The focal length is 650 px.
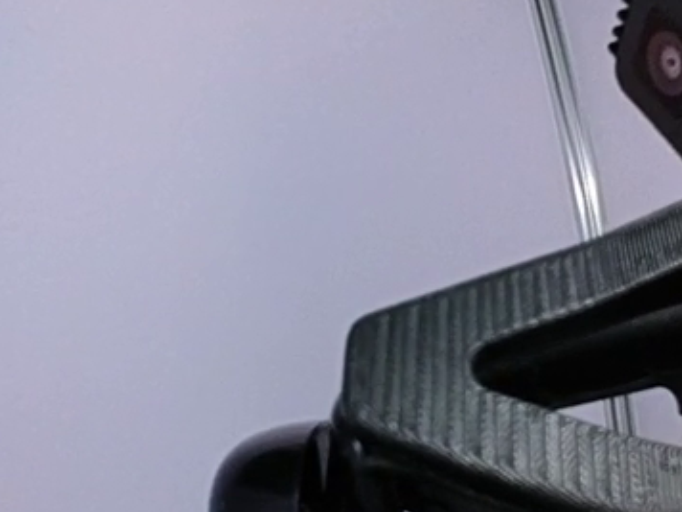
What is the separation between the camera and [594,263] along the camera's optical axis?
7.4 centimetres

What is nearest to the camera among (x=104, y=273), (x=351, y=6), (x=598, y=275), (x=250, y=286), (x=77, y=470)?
(x=598, y=275)

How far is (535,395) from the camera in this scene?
0.09 metres

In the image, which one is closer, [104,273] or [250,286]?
[104,273]

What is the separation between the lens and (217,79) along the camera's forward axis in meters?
0.70

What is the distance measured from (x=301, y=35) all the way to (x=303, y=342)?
1.176 ft

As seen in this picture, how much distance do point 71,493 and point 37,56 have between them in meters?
0.43

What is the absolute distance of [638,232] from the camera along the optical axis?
7.5 centimetres

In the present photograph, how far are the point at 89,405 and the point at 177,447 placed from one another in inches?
3.77

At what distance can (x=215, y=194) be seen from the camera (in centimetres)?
67.1

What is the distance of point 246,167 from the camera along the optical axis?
691 millimetres

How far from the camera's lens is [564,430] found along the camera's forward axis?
0.208 ft

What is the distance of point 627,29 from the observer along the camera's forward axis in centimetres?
13.7

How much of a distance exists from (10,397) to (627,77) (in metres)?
0.58

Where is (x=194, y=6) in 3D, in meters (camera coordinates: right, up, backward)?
(-0.170, 0.283, -0.698)

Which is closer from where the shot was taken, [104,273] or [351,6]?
[104,273]

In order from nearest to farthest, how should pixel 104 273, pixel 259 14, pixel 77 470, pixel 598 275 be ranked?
1. pixel 598 275
2. pixel 77 470
3. pixel 104 273
4. pixel 259 14

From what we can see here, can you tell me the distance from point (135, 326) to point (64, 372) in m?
0.08

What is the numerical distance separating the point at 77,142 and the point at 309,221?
0.857ft

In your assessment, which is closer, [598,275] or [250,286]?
[598,275]

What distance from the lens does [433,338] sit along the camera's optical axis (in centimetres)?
7.3

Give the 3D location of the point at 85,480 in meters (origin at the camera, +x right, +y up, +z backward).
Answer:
(-0.247, -0.205, -0.563)

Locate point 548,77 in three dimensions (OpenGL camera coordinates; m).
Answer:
(0.301, 0.268, -0.909)
